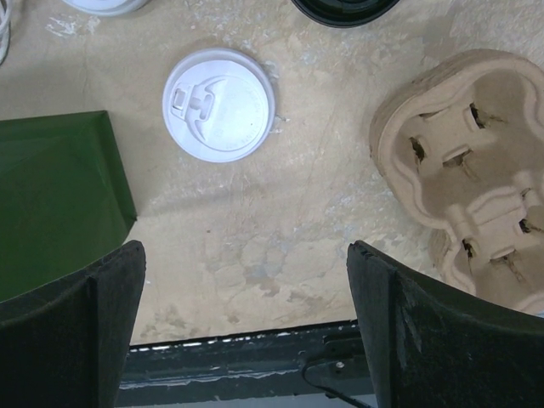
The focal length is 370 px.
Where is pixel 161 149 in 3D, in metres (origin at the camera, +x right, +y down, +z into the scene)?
(-0.100, -0.049, 0.326)

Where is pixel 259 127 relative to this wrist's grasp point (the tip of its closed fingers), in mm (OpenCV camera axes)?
(1, -78, 143)

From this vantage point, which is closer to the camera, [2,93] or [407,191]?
[407,191]

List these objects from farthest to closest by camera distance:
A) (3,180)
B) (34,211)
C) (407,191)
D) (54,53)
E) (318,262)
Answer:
(318,262) → (54,53) → (407,191) → (34,211) → (3,180)

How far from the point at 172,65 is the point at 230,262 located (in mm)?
200

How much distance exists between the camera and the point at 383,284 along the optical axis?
11.0cm

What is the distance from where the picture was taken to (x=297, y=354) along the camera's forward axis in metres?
0.447

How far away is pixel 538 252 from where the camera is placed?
32.0cm

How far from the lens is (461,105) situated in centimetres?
27.1

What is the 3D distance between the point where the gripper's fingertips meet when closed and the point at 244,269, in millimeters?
248

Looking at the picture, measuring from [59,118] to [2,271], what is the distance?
0.162 meters

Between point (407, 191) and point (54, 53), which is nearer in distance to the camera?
point (407, 191)

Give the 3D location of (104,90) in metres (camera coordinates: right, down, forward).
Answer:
(-0.140, -0.095, 0.301)

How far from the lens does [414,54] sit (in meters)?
0.283

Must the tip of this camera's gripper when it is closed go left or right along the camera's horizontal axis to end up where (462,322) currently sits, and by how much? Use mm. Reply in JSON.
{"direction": "right", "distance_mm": 47}

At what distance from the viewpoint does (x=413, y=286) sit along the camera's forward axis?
9.6 cm

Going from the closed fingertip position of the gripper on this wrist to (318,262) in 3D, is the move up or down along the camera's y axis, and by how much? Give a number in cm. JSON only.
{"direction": "down", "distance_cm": 4.2}

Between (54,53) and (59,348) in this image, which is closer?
(59,348)

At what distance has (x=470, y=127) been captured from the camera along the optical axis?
0.912 feet

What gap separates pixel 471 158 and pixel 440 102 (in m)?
0.077

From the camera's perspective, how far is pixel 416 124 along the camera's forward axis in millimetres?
278

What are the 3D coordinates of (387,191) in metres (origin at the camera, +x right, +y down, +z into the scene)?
(0.104, -0.011, 0.341)

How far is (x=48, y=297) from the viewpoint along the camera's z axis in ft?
0.276

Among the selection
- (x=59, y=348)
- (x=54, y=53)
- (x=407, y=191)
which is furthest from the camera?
(x=54, y=53)

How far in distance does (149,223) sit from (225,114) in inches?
5.85

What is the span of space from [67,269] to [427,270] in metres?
0.330

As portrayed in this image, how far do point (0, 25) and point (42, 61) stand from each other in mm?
35
